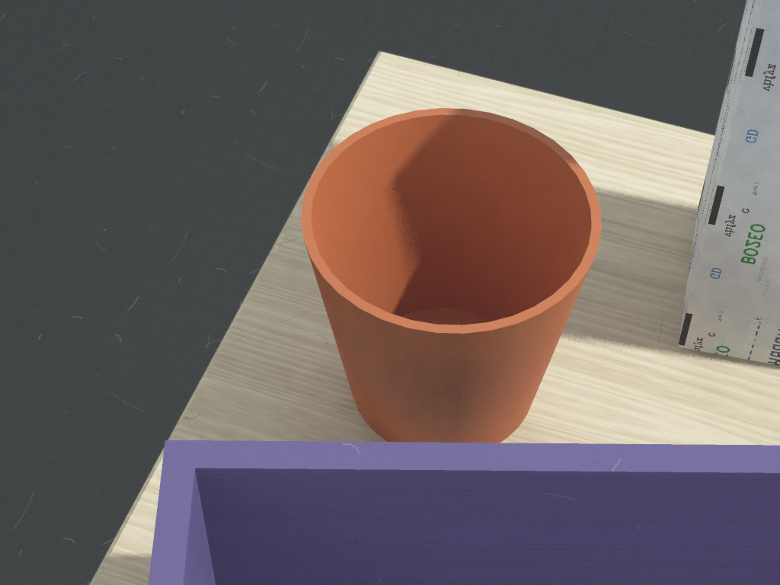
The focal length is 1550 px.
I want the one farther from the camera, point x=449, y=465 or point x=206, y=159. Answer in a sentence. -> Of the pair point x=449, y=465 and point x=206, y=159, the one farther out is point x=206, y=159.
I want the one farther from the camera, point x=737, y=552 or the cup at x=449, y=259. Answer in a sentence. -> Of the pair point x=737, y=552 and the cup at x=449, y=259, the one farther out is the cup at x=449, y=259.
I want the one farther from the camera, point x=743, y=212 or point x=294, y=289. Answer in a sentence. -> Of the pair point x=743, y=212 and point x=294, y=289, the one farther out is point x=294, y=289.
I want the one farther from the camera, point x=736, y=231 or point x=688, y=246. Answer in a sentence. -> Of the pair point x=736, y=231 and point x=688, y=246, the one farther out is point x=688, y=246.
